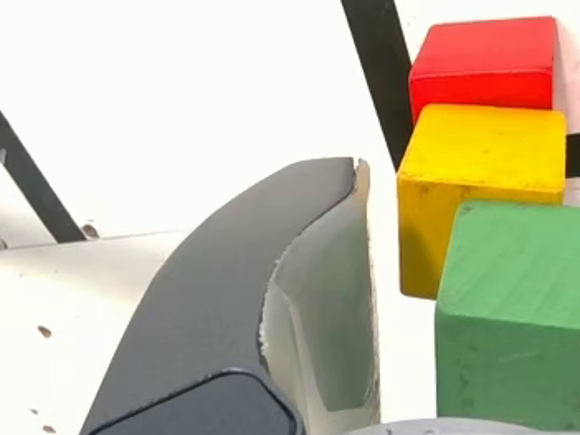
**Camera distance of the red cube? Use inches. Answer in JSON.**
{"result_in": 6.9}

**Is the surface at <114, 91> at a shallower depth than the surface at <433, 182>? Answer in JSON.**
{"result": false}

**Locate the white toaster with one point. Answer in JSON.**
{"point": null}

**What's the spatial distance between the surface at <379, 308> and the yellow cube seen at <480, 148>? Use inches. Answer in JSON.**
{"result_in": 6.0}

